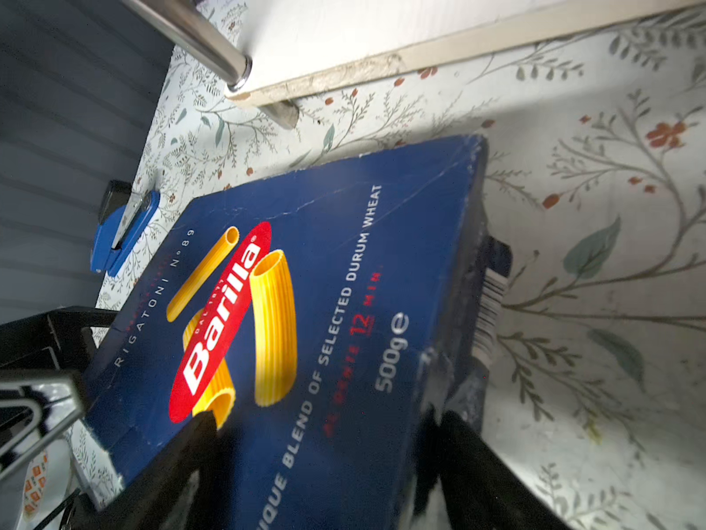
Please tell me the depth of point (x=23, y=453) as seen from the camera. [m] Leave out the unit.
0.094
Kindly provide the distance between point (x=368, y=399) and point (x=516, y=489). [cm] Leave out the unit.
3.5
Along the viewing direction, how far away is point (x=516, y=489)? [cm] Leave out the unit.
6.9
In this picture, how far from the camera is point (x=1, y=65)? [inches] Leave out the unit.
14.6
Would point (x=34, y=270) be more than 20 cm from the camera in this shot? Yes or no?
yes
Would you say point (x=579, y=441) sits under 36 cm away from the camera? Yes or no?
yes
